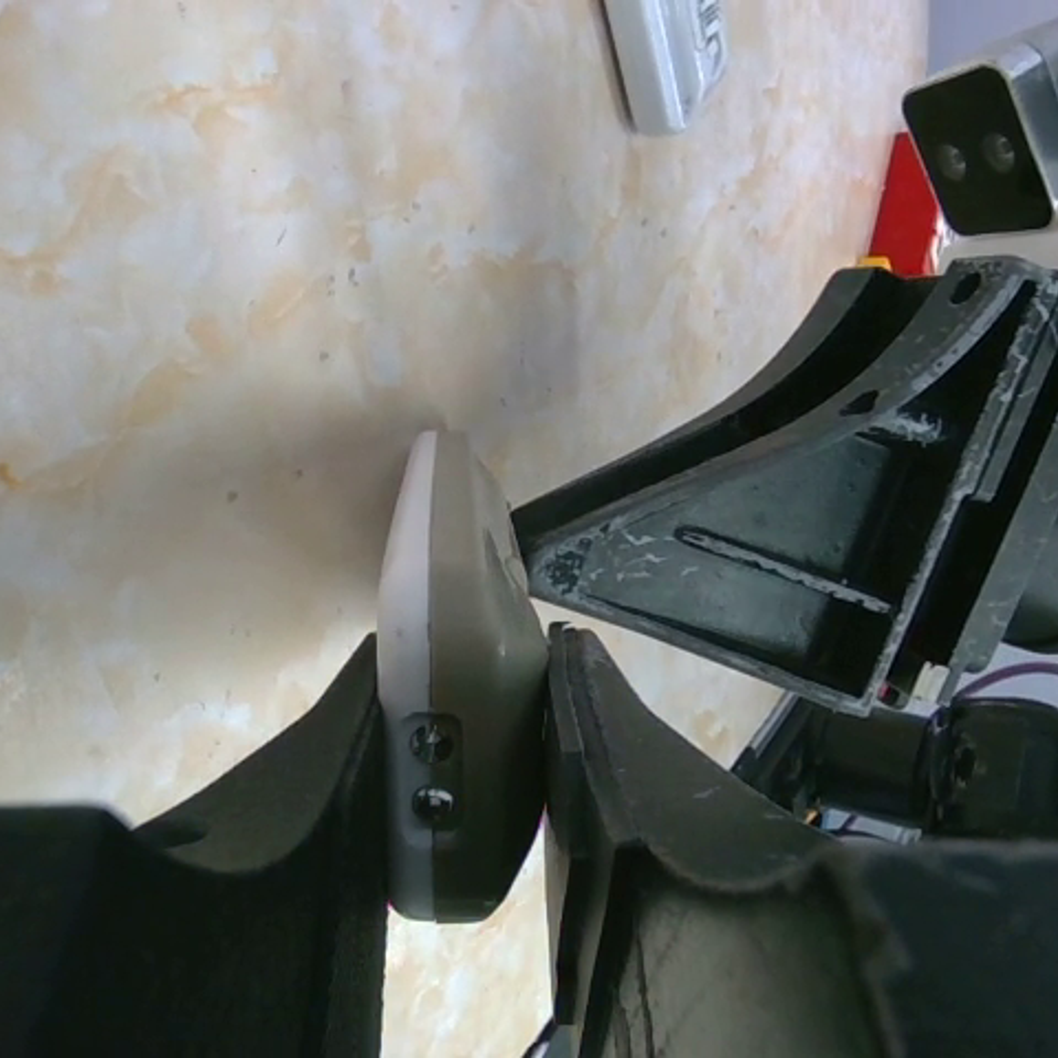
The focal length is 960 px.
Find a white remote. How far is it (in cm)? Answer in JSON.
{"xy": [457, 618], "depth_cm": 11.2}
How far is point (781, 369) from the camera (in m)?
0.240
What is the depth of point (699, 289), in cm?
36.4
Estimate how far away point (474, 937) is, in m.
0.288
